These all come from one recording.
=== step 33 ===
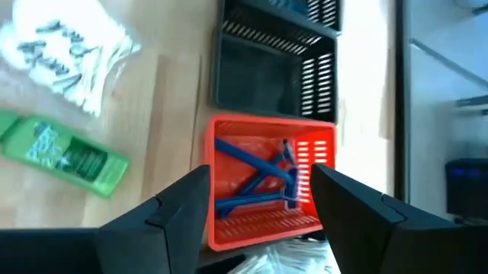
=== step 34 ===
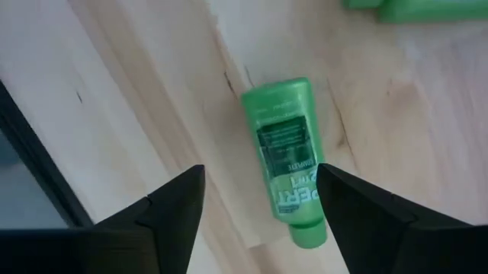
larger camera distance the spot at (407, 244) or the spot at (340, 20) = The spot at (340, 20)
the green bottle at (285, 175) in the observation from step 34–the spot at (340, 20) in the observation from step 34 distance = 89 millimetres
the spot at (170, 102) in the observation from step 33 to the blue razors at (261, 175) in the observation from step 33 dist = 127 millimetres
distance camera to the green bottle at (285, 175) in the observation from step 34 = 131 millimetres
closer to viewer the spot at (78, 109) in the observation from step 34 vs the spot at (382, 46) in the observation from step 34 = The spot at (382, 46) in the observation from step 34
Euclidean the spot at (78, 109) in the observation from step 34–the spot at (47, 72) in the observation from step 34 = 28 millimetres
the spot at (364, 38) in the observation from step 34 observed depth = 136 millimetres
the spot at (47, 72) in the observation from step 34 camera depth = 153 millimetres
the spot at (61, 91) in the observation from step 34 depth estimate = 156 millimetres
